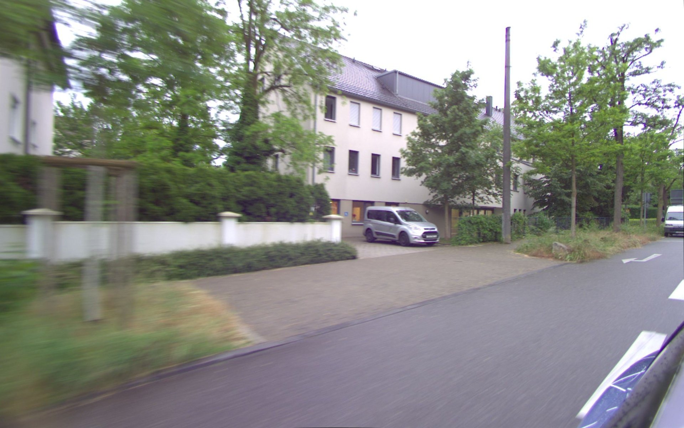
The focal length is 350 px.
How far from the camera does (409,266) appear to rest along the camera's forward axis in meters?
9.85

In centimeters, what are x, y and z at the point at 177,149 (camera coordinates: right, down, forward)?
(-697, -253, 1537)

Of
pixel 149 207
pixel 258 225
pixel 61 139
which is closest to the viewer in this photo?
pixel 149 207

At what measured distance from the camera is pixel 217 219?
970 cm

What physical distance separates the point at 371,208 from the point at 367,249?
4824 mm

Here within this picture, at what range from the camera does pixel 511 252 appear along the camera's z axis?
13.6 m

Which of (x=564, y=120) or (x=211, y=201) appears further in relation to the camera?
(x=564, y=120)

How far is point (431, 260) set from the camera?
1113 cm

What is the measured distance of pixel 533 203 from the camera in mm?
32887

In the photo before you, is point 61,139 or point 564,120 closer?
point 564,120

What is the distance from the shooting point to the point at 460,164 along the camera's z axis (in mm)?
17036

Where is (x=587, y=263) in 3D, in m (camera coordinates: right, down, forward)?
(8.28, 1.69, 11.72)

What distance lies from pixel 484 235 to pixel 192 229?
47.0 ft

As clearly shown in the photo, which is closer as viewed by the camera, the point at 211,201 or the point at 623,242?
the point at 211,201

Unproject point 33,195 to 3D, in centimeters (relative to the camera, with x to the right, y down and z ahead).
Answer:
(-591, -27, 688)

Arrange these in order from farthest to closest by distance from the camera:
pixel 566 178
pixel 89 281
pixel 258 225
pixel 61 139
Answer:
pixel 566 178
pixel 61 139
pixel 258 225
pixel 89 281

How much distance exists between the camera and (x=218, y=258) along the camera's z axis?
8412 millimetres

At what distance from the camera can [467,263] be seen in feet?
34.5

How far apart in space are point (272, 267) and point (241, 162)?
5166 mm

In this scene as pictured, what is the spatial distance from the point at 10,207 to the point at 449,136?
17.6 meters

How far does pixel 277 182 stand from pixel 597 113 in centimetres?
1407

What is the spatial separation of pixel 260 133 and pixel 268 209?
11.3ft

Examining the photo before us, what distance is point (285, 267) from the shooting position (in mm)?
9154
